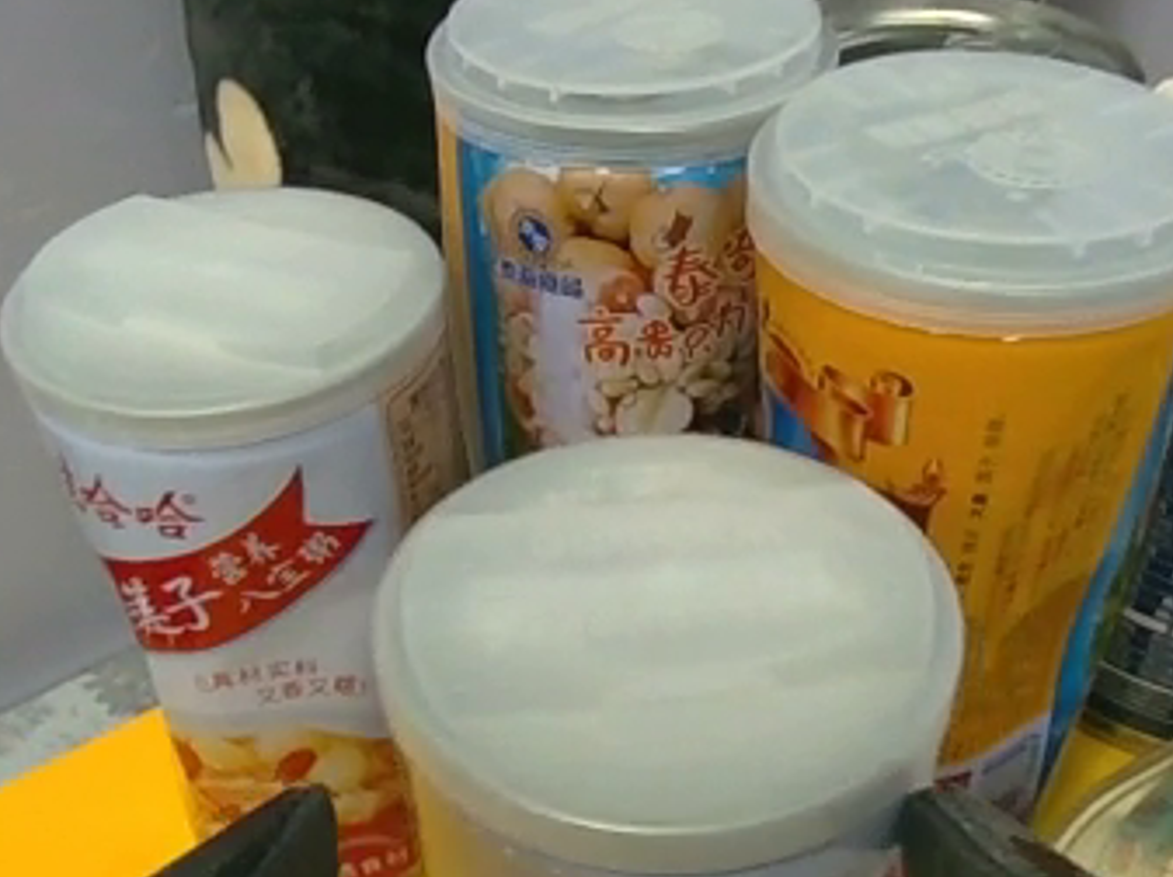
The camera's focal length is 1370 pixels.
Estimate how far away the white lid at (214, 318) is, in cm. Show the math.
Physical size: about 6.5 cm
Opposite edges: (1, 332), (438, 305)
Apparent size = sqrt((438 - 1)^2 + (332 - 305)^2) = 438 px
Depth = focal length * physical size / apparent size = 1370 * 6.5 / 438 = 20.3 cm
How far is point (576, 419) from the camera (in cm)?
23.6
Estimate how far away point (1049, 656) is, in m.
0.222
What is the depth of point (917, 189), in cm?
17.4
